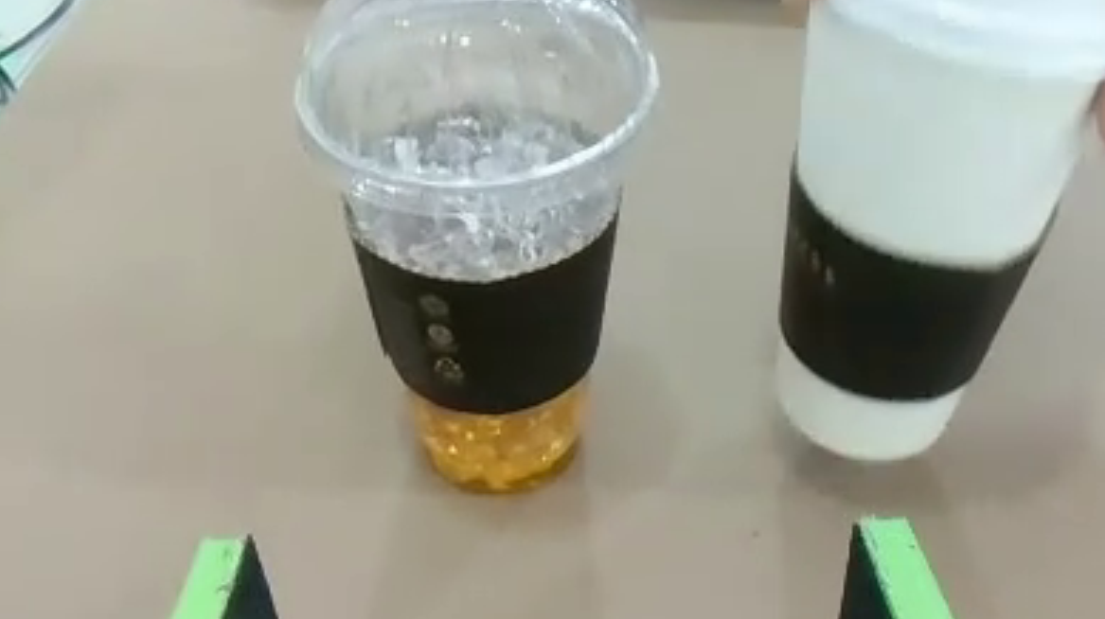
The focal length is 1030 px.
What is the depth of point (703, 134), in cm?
48.5
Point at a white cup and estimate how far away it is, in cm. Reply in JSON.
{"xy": [970, 26], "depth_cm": 21.8}
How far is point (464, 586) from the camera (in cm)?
30.2
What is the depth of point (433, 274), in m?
0.25
